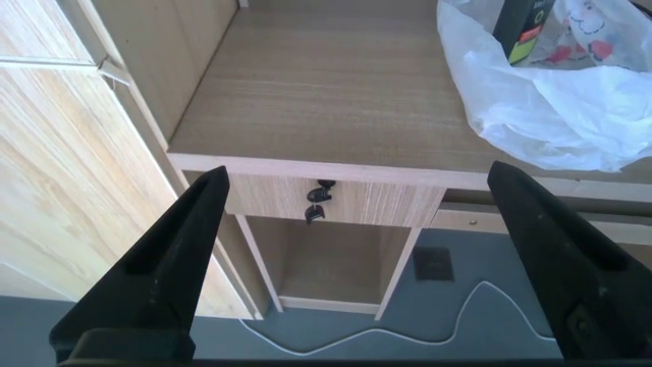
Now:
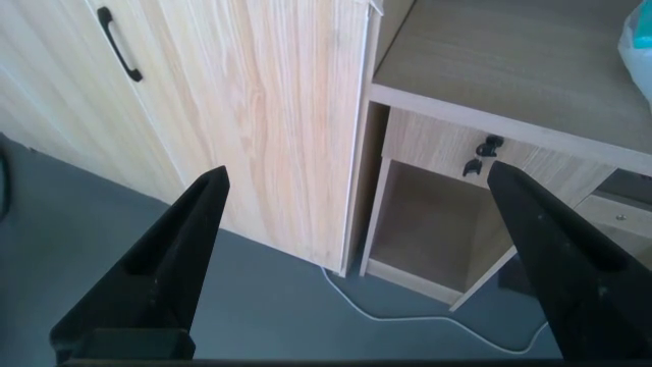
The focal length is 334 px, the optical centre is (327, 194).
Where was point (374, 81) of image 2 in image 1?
[170, 150]
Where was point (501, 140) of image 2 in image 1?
[332, 181]
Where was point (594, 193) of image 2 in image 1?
[440, 207]
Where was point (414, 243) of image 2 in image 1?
[322, 265]
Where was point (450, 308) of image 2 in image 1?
[375, 317]
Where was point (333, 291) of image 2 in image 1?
[255, 338]
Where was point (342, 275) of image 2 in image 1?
[260, 318]
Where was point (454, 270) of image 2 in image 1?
[366, 283]
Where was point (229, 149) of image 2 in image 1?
[58, 239]
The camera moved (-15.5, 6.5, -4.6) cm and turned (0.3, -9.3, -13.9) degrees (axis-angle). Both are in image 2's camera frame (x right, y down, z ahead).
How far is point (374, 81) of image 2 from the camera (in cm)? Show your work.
In image 1: (170, 150)
Lens distortion: small
Without the rotation = (170, 150) rotated by (-0.3, 9.3, 13.9) degrees = (245, 126)
Disparity in x = 245 - 374 = -129 px
Pixels from centre = 245 - 327 = -82 px
Depth = (focal length · move right - pixels from centre · move ahead) / disparity = (334 · (-15.5) - (-82) · (-4.6)) / (-129) = (-5177 - 377.2) / (-129) = -5554.2 / (-129) = 43.1 cm
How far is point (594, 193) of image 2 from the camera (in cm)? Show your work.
In image 1: (440, 207)
Lens distortion: small
Without the rotation = (440, 207) rotated by (-0.3, 9.3, 13.9) degrees = (497, 245)
Disparity in x = 497 - 594 = -97 px
Pixels from centre = 497 - 327 = 170 px
Depth = (focal length · move right - pixels from centre · move ahead) / disparity = (334 · (-15.5) - 170 · (-4.6)) / (-97) = (-5177 - (-782)) / (-97) = -4395 / (-97) = 45.3 cm
